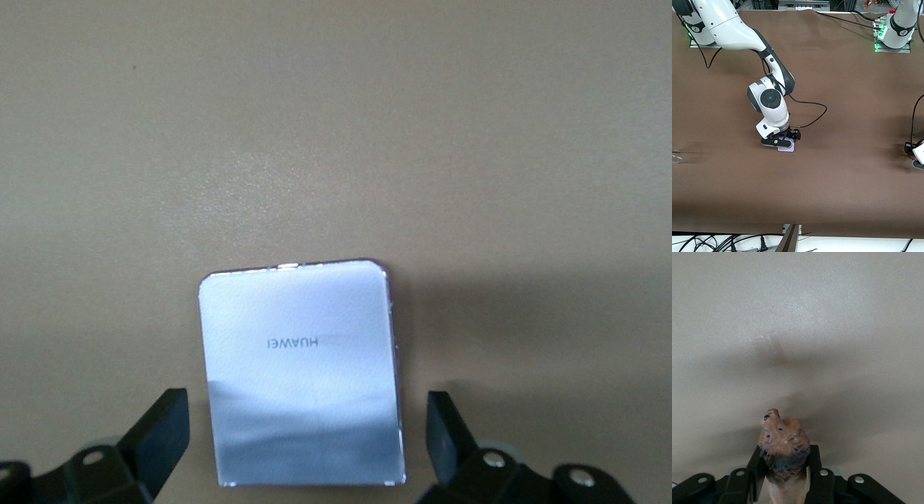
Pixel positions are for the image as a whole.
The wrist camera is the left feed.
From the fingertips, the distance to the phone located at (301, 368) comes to 1.9 centimetres.
